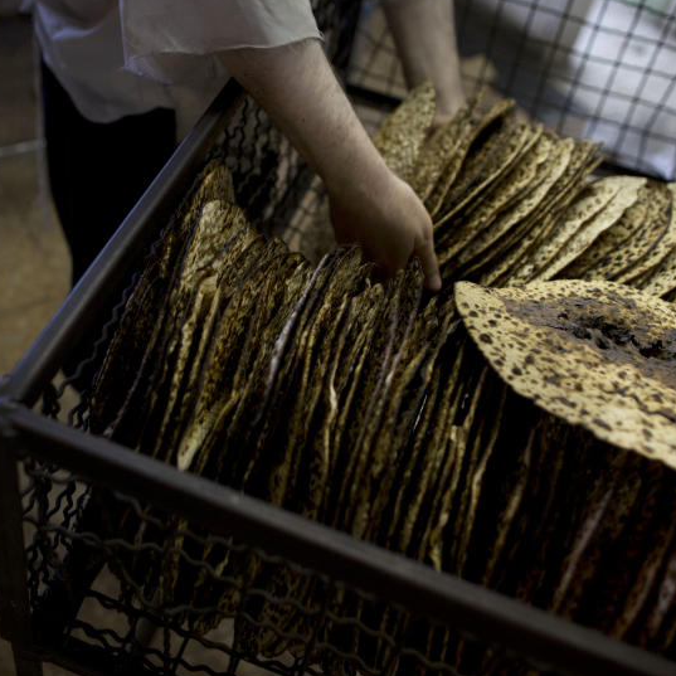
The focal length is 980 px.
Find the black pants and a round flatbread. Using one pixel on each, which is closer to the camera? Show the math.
Black pants: at (97, 168), depth ~ 130.1 cm
Round flatbread: at (647, 383), depth ~ 78.3 cm
Compare the depths: 78.3 < 130.1
Closer to the camera: round flatbread
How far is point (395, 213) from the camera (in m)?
0.952
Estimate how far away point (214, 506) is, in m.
0.641
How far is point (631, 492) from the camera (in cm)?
72.8
